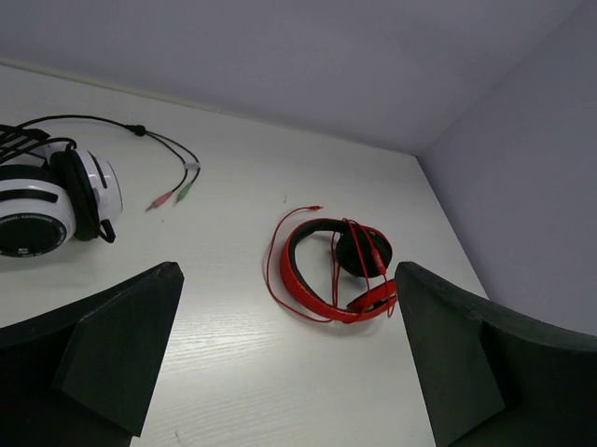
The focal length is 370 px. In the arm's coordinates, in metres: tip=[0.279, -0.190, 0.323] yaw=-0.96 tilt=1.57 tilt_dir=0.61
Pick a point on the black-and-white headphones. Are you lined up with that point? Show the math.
Black-and-white headphones: pixel (57, 200)
Going straight down, the gripper lands at: (145, 418)
Offset right in the picture ≈ -0.141 m
Offset up in the picture ≈ 0.162 m
Picture right, in the arm's axes = (cos(yaw), sin(yaw)) = (cos(-0.96), sin(-0.96)) = (0.574, -0.819)
Picture up, in the arm's axes = (-sin(yaw), cos(yaw)) = (0.819, 0.574)
Move = offset right × picture right + offset up × picture up = -0.141 × (0.574, -0.819) + 0.162 × (0.819, 0.574) = (0.052, 0.208) m
Target = tip + move = (0.279, -0.190) + (0.052, 0.208) = (0.331, 0.018) m
Length of the move = √(0.052² + 0.208²) = 0.214 m
Lined up (within 0.02 m)? 0.214 ≥ 0.02, so no
